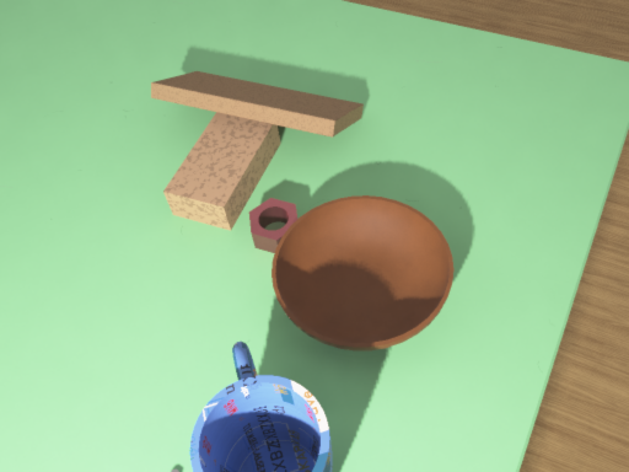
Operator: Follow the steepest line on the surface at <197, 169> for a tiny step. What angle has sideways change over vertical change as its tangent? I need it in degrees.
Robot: 90
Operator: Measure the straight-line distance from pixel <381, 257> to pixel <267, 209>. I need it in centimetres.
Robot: 10.1
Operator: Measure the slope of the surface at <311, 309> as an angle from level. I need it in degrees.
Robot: 33
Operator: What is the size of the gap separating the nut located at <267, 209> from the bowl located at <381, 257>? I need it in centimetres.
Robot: 1.0
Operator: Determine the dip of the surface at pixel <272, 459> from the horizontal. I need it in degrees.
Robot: 0
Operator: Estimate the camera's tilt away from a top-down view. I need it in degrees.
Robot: 37
